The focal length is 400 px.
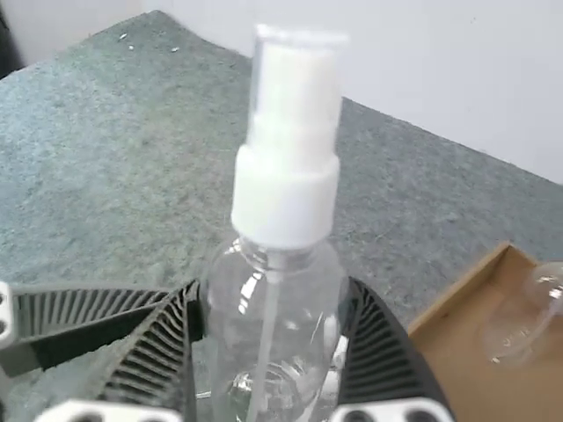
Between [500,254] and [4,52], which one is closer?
[500,254]

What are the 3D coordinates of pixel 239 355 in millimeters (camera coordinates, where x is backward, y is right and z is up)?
(-120, -15, -43)

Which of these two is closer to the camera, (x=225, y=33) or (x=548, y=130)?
(x=548, y=130)

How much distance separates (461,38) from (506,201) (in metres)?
0.21

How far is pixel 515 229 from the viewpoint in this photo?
0.46 metres

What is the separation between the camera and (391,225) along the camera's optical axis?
0.46m

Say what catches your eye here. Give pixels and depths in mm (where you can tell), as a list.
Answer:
- cardboard box (471, 352): 346 mm
- clear bottle (277, 300)

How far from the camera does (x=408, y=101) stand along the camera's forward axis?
0.58 meters

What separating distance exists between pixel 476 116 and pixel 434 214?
0.18 m

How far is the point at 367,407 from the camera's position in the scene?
0.255ft

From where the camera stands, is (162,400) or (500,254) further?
(500,254)

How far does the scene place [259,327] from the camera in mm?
114

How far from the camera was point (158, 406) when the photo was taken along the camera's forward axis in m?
0.08

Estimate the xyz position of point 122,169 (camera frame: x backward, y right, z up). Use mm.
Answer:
(-469, -196, 50)

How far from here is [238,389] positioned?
0.415 ft

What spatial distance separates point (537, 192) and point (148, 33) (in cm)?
63.8

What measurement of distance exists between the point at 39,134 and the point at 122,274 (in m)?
0.25

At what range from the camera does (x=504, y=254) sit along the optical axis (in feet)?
1.21
